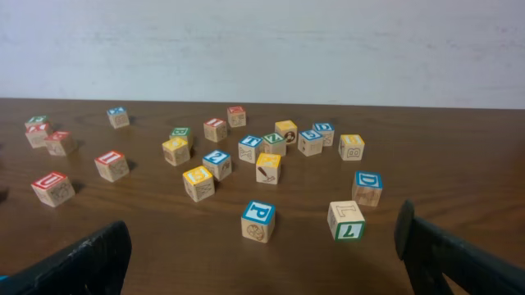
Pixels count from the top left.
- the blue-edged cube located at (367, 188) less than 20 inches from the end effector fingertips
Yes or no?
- Yes
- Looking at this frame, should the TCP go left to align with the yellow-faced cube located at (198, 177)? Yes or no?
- Yes
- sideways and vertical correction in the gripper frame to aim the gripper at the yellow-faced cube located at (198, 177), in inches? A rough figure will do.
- Left by 3 inches and down by 4 inches
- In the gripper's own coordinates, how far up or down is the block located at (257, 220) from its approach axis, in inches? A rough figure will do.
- Down by 5 inches
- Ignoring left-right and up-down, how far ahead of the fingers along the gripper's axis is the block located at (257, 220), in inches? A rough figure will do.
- 6 inches
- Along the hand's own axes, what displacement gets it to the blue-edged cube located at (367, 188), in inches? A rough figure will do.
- Right by 5 inches, down by 4 inches and forward by 8 inches
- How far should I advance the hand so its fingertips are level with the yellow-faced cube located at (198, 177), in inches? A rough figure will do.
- 9 inches
